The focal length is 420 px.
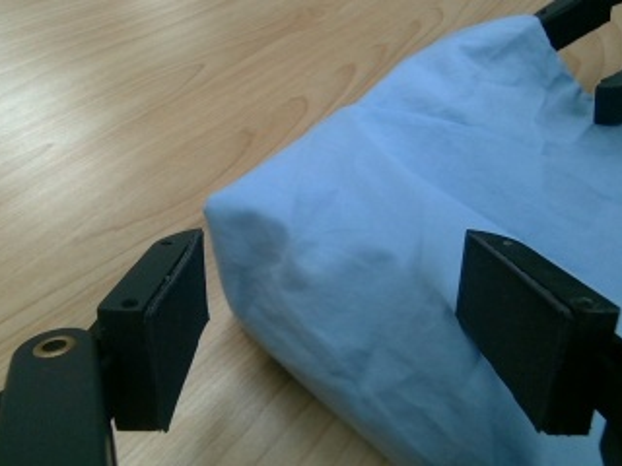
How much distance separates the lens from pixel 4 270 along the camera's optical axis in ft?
0.50

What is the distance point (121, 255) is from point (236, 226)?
7.6 cm

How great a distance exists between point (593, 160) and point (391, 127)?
9.4 centimetres

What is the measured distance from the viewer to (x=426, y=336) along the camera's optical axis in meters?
0.09

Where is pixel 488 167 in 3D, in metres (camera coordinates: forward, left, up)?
(0.156, -0.065, 0.024)

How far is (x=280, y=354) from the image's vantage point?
4.25 inches

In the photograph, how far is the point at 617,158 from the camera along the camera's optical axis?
0.598ft

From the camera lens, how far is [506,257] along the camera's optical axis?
81 millimetres

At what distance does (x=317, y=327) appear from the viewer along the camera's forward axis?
109 mm

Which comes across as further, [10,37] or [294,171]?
[10,37]

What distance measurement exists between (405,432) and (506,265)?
4.9 centimetres

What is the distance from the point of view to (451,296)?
9.6 centimetres

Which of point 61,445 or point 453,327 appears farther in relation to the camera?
point 453,327

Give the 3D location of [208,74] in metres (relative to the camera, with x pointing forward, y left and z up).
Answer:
(0.244, 0.060, 0.092)

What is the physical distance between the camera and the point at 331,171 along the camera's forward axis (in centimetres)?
12.0

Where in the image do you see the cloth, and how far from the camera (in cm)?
[484,175], 15.2 cm

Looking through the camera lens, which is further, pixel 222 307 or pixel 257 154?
pixel 257 154

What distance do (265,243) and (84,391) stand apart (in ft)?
0.20
